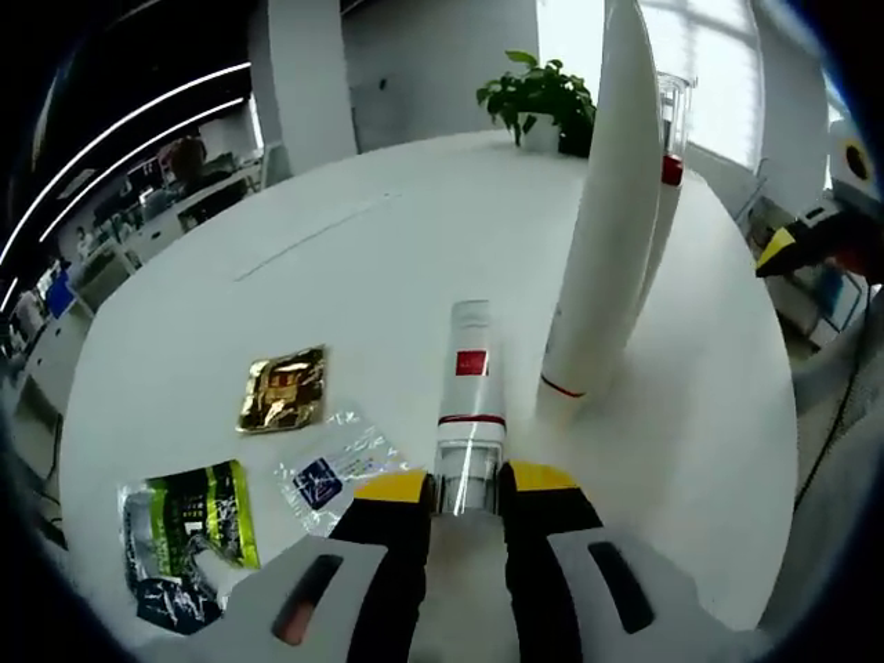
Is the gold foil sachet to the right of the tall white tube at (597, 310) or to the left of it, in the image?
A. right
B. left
B
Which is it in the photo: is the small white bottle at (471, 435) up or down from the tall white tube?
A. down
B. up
A
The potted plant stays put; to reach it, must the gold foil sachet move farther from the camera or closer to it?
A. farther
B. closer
A
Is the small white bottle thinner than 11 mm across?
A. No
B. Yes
A
